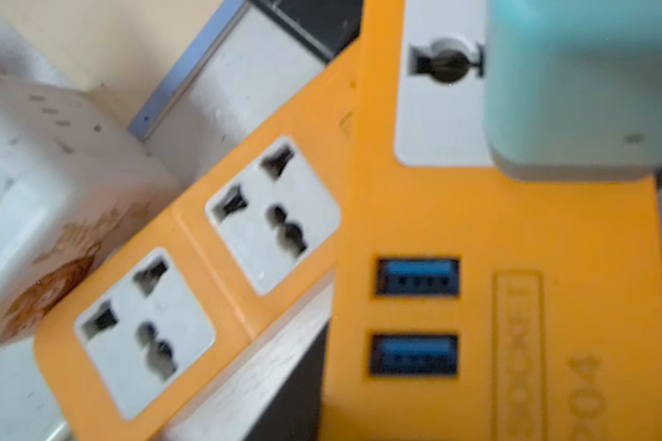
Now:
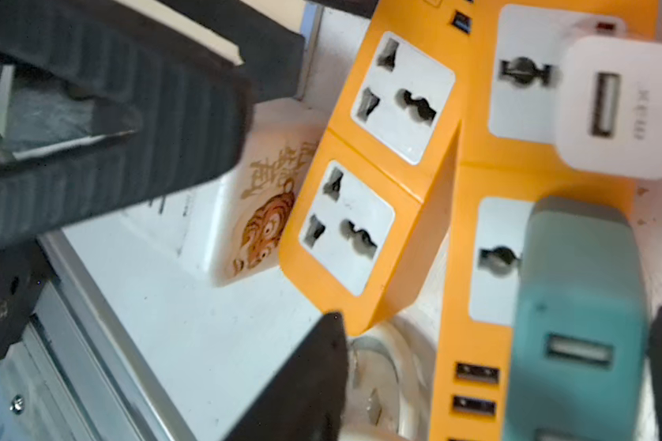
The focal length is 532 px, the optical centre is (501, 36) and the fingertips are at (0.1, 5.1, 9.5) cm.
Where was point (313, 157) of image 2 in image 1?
[138, 229]
